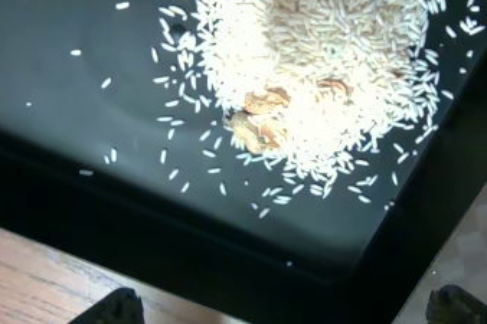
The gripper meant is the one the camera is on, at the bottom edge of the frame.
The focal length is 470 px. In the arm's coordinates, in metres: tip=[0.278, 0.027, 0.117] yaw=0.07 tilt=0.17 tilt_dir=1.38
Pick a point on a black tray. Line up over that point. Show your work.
Black tray: at (313, 270)
Spot straight below the gripper: (269, 142)
Gap right in the image ≈ 0.022 m
Gap up in the image ≈ -0.070 m
Image right, in the arm's axes = (cos(yaw), sin(yaw)) = (cos(0.07), sin(0.07)) = (0.998, 0.070)
Image up, in the arm's axes = (-sin(yaw), cos(yaw)) = (-0.070, 0.998)
Move = gap right × image right + gap up × image up = 0.022 × (0.998, 0.070) + (-0.070) × (-0.070, 0.998) = (0.027, -0.068) m
New position = tip + move = (0.278, 0.027) + (0.027, -0.068) = (0.305, -0.041) m
Distance to move = √(0.027² + (-0.068)²) = 0.073 m
Already lined up (within 0.02 m)? 0.073 ≥ 0.02, so no
